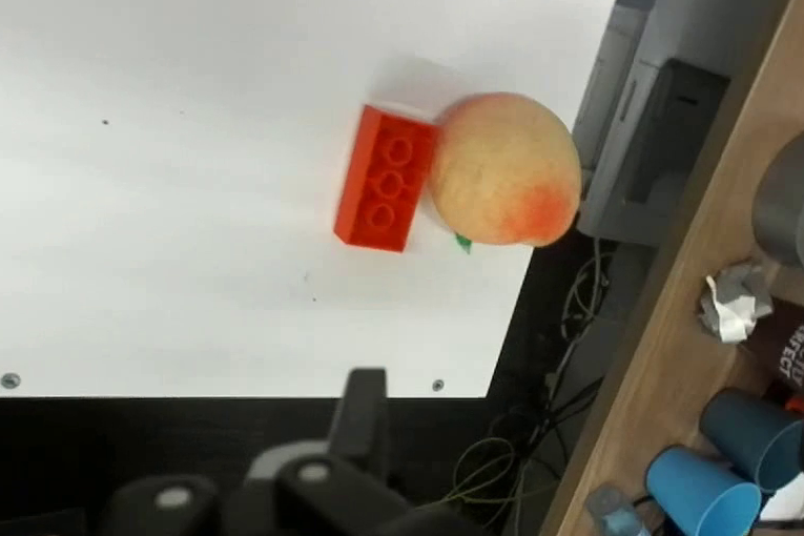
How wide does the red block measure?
About 3.6 cm.
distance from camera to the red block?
About 35.8 cm.
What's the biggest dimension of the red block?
About 6.4 cm.
